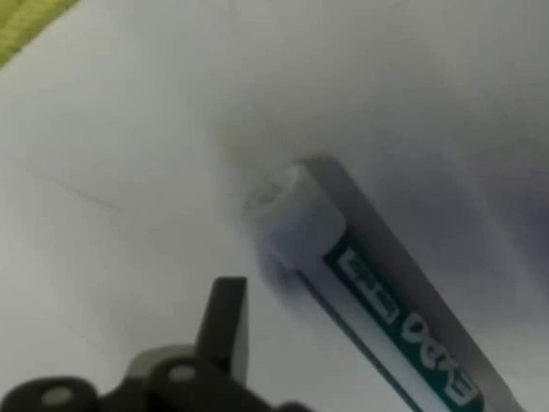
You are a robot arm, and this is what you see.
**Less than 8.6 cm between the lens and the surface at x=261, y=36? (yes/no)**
No.

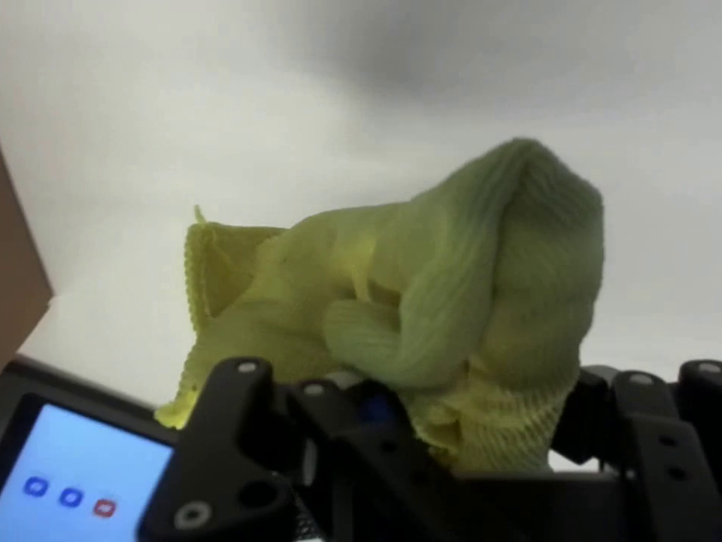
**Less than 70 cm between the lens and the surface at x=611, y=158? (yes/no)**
Yes.

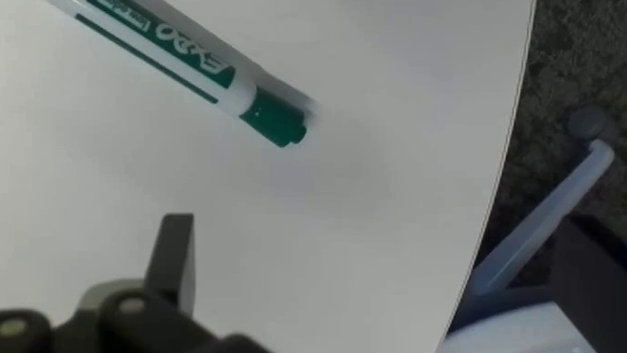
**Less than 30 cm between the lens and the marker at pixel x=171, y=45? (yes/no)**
Yes.

